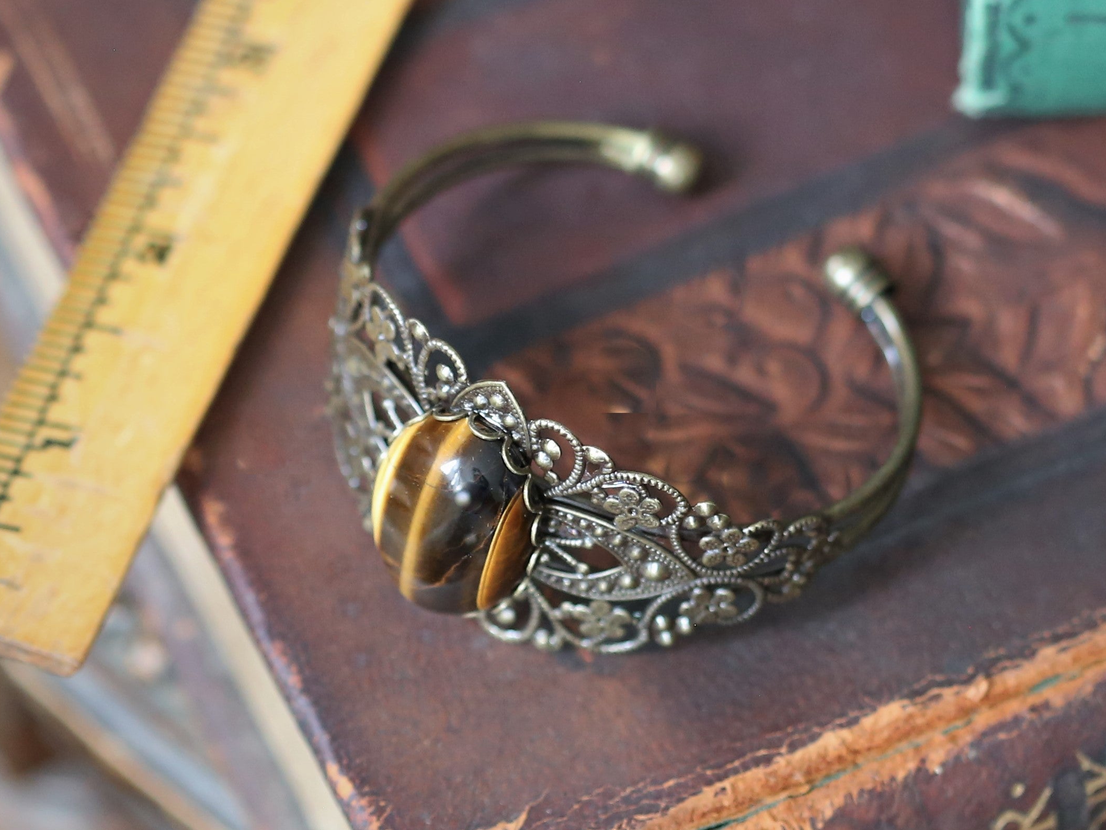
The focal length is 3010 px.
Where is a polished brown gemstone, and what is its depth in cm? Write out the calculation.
Pixel: (449, 516)
Edge pixels: (424, 417), (474, 610)
Span in pixels = sqrt((474 - 424)^2 + (610 - 417)^2) = 199 px
Physical span: about 2.3 cm
Distance from the camera = focal length * physical span / span in pixels = 3010 * 2.3 / 199 = 34.8 cm
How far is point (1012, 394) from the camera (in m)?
0.388
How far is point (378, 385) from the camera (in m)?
0.361
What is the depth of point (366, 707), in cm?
36.3
